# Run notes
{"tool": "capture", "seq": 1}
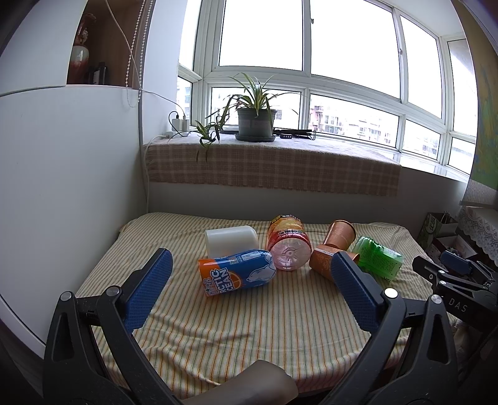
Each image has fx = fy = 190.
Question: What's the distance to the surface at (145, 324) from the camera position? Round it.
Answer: 21 cm.

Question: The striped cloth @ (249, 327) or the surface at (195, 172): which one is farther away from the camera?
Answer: The surface at (195, 172).

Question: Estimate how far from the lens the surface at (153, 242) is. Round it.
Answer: 40 cm.

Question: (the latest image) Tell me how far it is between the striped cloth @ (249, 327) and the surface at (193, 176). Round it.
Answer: 48 cm.

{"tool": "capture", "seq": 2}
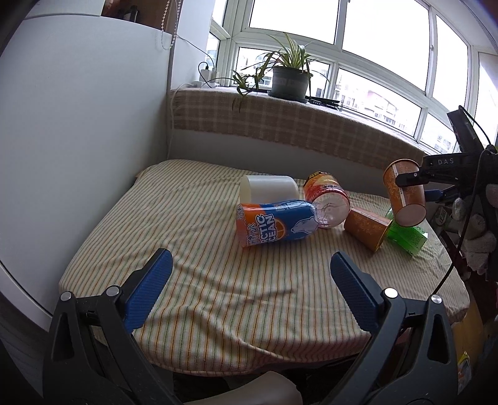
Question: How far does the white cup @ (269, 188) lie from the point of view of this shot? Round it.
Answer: 32 cm.

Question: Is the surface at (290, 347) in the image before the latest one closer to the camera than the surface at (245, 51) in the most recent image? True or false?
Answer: True.

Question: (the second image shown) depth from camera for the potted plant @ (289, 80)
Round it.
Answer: 54 cm.

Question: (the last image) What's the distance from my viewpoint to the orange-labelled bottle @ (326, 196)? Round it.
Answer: 31 cm.

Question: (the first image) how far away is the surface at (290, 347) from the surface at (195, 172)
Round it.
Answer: 53 cm.

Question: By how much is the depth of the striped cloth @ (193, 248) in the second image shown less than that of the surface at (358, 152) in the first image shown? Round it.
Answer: 35 cm.

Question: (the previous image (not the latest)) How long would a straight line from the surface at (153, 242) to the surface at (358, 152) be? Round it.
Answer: 72 cm.

